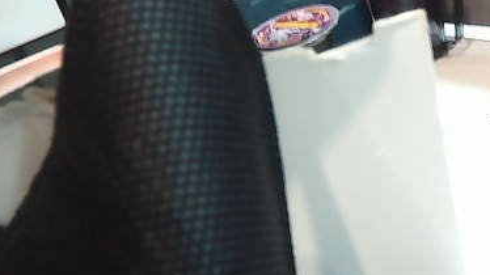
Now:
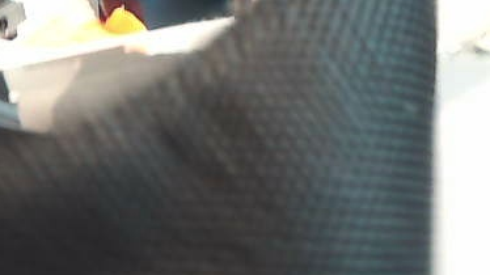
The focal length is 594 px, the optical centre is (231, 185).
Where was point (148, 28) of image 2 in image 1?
hidden
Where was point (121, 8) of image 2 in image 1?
hidden
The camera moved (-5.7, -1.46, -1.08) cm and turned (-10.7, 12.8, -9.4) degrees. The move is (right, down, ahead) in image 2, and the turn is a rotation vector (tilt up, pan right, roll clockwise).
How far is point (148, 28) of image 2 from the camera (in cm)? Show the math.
Same point in image 1: hidden, so can't triangulate
Estimated depth ≈ 65.6 cm
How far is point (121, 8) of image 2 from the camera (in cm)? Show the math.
Same point in image 1: hidden, so can't triangulate
Estimated depth ≈ 65.1 cm
